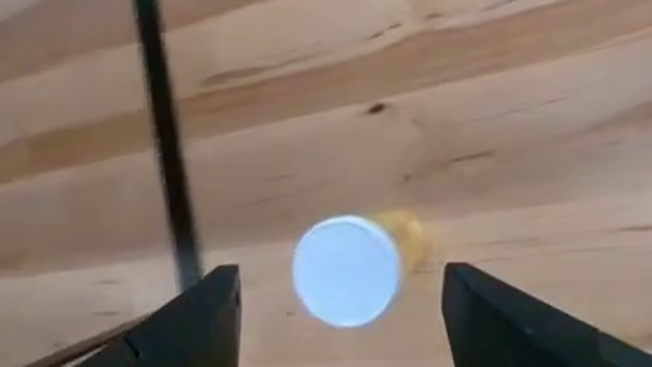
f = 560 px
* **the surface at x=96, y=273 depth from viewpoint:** 235mm
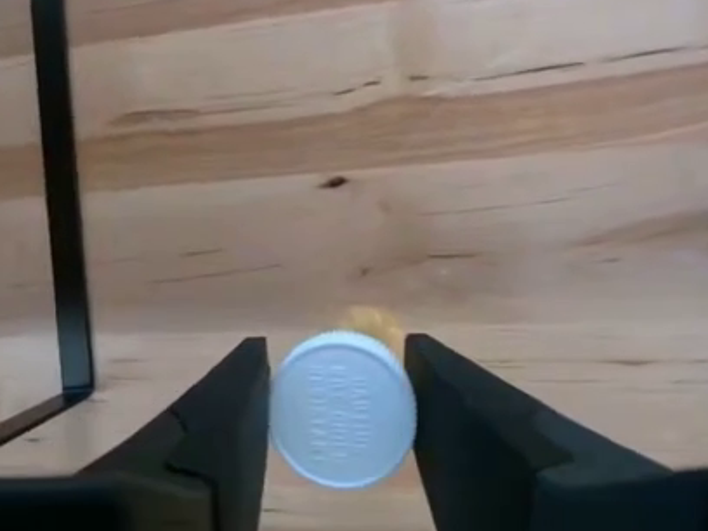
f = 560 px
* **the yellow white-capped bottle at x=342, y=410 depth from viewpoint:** 94mm
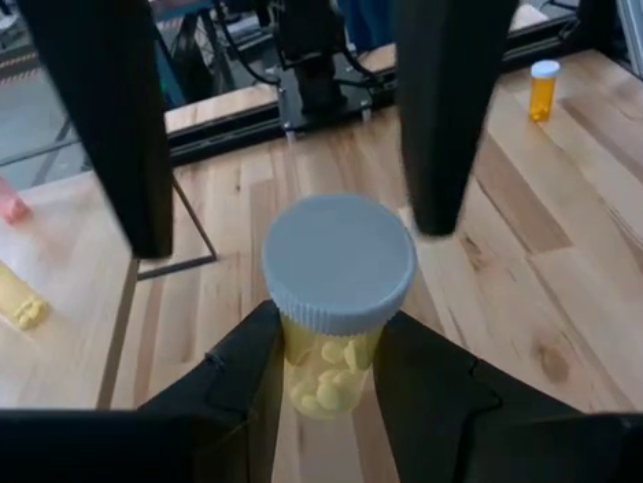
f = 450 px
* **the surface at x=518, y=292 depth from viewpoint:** 380mm
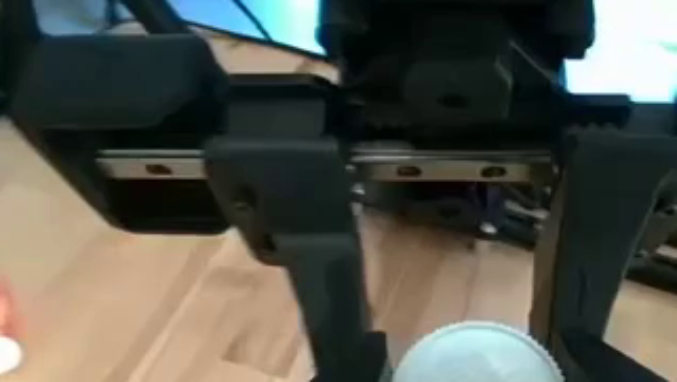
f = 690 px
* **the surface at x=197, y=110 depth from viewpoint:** 137mm
